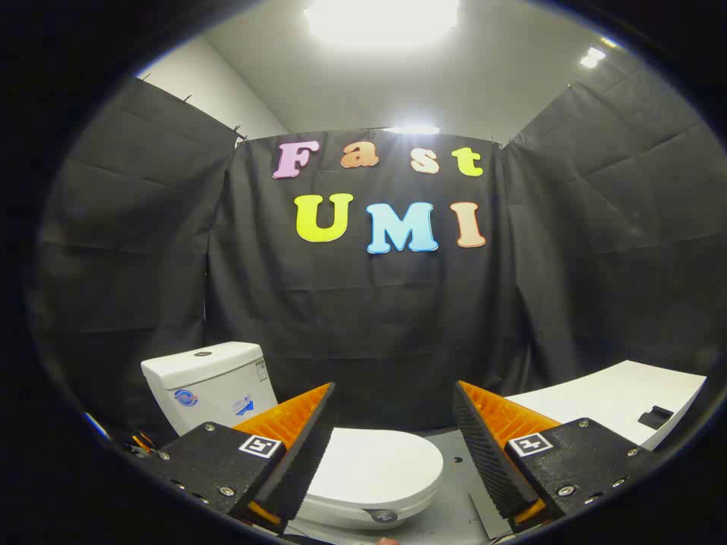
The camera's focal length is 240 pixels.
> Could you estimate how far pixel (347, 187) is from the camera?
1.37m from the camera.
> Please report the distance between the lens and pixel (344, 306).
I'd say 1.27m.
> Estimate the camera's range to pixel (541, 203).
Depth: 0.95m.
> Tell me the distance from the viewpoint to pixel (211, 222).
It's 1.30m away.
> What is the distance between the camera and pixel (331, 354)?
1.23m from the camera.
